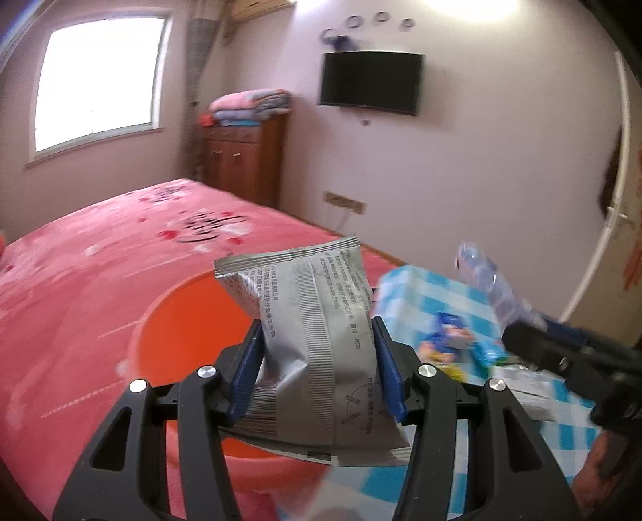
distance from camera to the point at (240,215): 945mm.
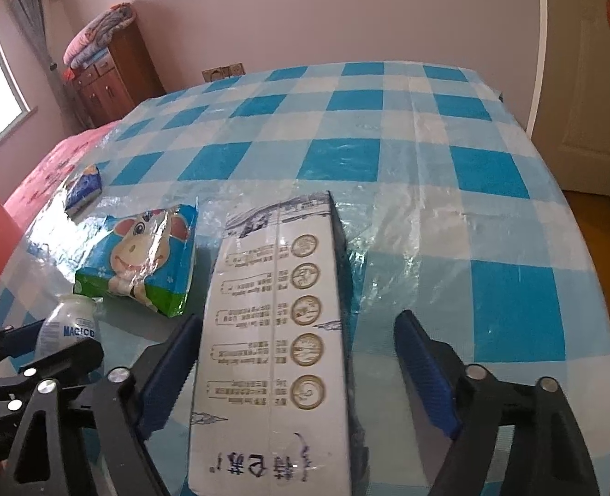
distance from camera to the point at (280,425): 72mm.
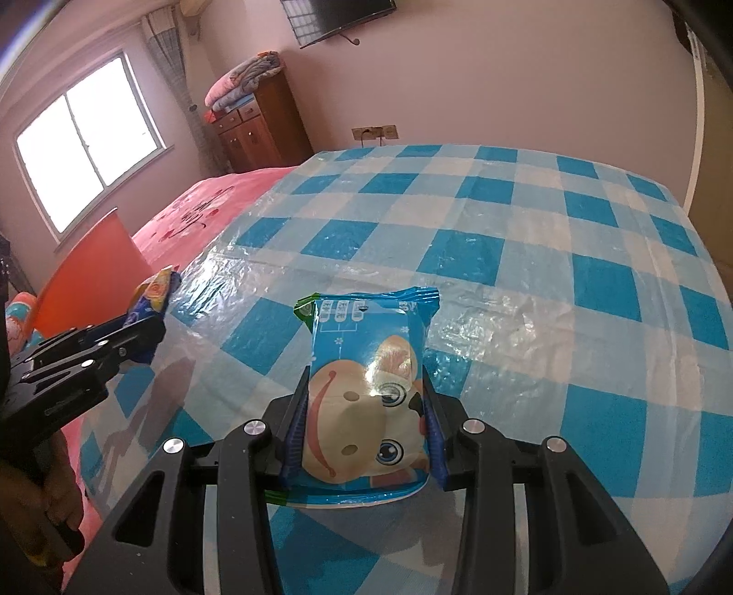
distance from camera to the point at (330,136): 1739mm.
